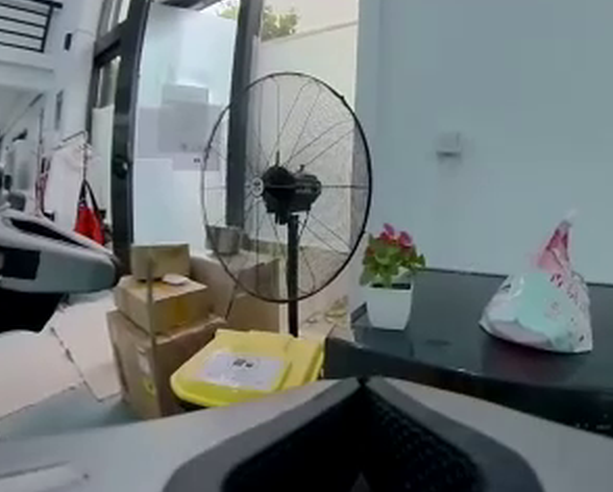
From the viewpoint of this photo, the point at (x=234, y=301) is 140 cm away.
The estimated depth of the point at (x=153, y=330) from the camera is 118 cm.
How much farther the point at (x=407, y=159) is than the point at (x=570, y=280) from the camera: 72 cm.
Depth comparison of the point at (x=332, y=140) and the point at (x=124, y=213): the farther is the point at (x=124, y=213).
The distance from the camera to the point at (x=393, y=46) is 101 cm.
The segment joining the point at (x=332, y=140) and the point at (x=124, y=213) has a length of 125 cm.
The 3D distance between the point at (x=153, y=330) and the point at (x=234, y=301) comes to 36 cm.
